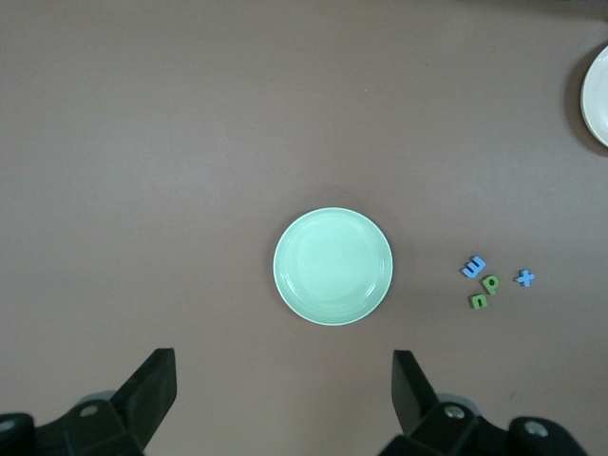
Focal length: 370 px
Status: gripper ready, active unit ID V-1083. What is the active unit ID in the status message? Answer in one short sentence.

The active unit ID is V-1083.

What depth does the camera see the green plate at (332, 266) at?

Approx. 63.9 centimetres.

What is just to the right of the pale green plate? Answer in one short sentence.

Four small blue and green pieces, shaped like letters, are to the right of the plate.

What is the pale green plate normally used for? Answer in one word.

Eating

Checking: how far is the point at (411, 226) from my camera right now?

Approx. 63.9 centimetres.

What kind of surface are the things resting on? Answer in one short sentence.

They are on a plain, smooth greyish-brown surface.

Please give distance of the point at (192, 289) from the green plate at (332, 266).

Approx. 25.0 centimetres.

